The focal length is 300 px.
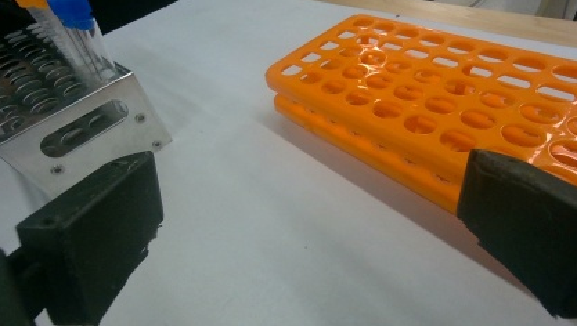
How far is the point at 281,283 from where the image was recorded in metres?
0.175

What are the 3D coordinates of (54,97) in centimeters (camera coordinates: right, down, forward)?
(-17.2, -4.8, 21.8)

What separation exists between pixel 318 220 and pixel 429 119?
0.304 ft

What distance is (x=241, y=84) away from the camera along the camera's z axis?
1.077ft

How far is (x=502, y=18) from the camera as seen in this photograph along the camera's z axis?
14.76 inches

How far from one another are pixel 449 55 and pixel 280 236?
0.176 metres

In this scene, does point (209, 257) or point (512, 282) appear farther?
point (209, 257)

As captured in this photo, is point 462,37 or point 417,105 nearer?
point 417,105

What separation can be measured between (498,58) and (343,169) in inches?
5.33

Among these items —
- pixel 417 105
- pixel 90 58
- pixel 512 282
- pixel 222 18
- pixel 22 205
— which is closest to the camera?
pixel 512 282

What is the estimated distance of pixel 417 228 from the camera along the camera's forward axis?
0.607 ft

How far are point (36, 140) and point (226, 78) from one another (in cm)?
19.2

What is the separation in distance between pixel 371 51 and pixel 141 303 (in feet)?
0.783

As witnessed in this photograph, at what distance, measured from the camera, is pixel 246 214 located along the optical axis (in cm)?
21.2

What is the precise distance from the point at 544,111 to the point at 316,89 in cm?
13.6

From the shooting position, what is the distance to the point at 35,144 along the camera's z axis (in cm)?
20.3

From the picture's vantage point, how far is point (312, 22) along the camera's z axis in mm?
407

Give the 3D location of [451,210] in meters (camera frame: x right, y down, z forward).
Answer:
(0.097, 0.028, 0.178)

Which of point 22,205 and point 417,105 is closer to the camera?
point 417,105

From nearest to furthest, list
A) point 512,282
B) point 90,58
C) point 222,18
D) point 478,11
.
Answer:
point 512,282 < point 90,58 < point 478,11 < point 222,18

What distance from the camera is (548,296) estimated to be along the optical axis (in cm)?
6.2

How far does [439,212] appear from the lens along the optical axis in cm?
19.0

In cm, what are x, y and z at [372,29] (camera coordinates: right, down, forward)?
(7.4, -11.7, 26.3)
